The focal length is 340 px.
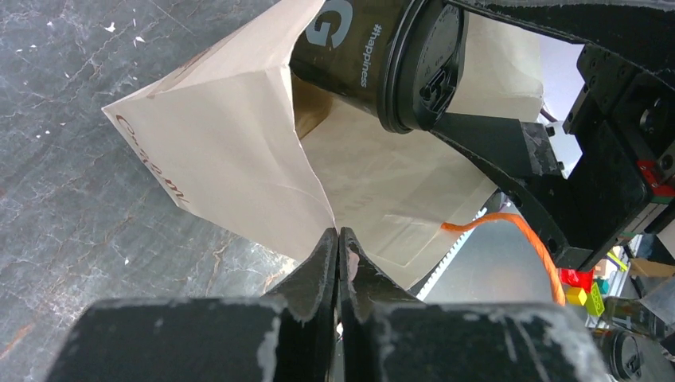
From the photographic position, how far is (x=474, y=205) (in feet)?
0.77

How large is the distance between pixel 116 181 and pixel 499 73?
345mm

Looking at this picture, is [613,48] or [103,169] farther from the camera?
[103,169]

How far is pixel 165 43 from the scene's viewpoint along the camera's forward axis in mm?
360

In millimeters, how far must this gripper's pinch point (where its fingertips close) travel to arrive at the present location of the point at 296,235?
41

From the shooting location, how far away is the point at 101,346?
31 mm

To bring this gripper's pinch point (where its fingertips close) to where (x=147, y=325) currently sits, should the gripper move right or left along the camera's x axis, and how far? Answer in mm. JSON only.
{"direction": "left", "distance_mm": 17}

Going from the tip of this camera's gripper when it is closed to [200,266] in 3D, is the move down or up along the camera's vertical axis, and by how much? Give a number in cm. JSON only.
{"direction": "down", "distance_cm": 5.8}

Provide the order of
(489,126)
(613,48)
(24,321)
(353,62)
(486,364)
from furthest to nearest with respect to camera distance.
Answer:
(24,321) > (489,126) > (353,62) > (613,48) > (486,364)

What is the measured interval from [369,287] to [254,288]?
324mm

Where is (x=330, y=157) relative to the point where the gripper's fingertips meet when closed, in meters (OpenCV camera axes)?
(-0.010, -0.053, 0.194)

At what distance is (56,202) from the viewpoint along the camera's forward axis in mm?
298

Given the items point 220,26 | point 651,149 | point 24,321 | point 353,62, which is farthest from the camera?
point 220,26

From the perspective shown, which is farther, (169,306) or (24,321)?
(24,321)

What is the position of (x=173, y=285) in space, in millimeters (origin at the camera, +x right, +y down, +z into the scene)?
(-167, 92, 339)

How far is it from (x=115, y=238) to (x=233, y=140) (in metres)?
0.23

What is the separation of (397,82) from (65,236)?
311 millimetres

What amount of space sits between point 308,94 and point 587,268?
309 mm

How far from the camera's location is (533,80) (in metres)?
0.24

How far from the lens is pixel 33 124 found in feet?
0.97

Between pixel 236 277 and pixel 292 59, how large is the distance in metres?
0.25

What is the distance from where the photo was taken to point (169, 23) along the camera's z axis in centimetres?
36.5

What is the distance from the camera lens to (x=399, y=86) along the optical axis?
18.6 cm

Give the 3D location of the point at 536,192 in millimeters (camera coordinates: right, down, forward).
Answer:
(105, 0, 185)

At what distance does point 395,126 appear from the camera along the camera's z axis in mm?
203

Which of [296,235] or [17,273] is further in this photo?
[17,273]

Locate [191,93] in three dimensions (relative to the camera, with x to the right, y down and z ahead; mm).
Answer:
(-70, -46, 159)
